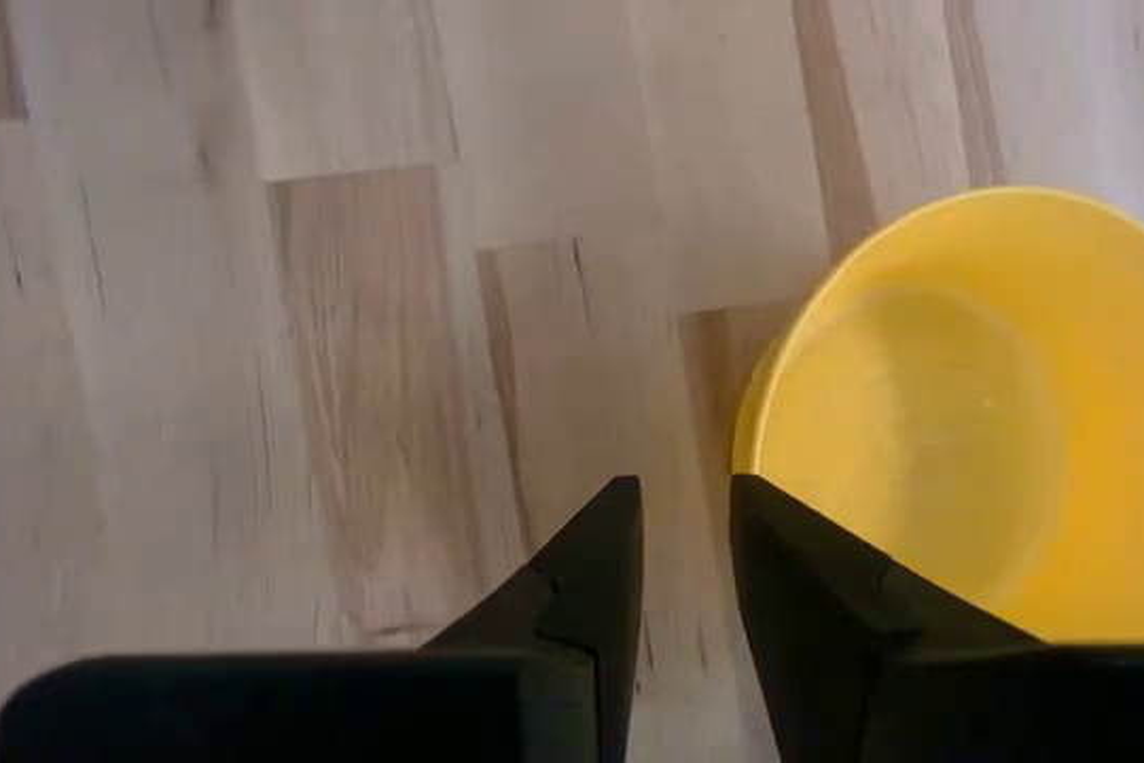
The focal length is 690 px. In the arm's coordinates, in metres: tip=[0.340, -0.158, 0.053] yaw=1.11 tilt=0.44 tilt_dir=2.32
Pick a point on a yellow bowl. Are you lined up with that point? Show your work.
Yellow bowl: pixel (1009, 403)
Where the gripper would land: (629, 471)
Offset right in the image: about 0.106 m
Offset up in the image: about 0.018 m
Image right, in the arm's axes = (cos(yaw), sin(yaw)) = (cos(1.11), sin(1.11)) = (0.445, 0.896)
Image up, in the arm's axes = (-sin(yaw), cos(yaw)) = (-0.896, 0.445)
Move = offset right * image right + offset up * image up = 0.106 * (0.445, 0.896) + 0.018 * (-0.896, 0.445) = (0.031, 0.103) m
New position = tip + move = (0.340, -0.158) + (0.031, 0.103) = (0.371, -0.055) m
Length of the move = sqrt(0.031^2 + 0.103^2) = 0.108 m
Lined up (within 0.02 m)? 0.108 >= 0.02, so no
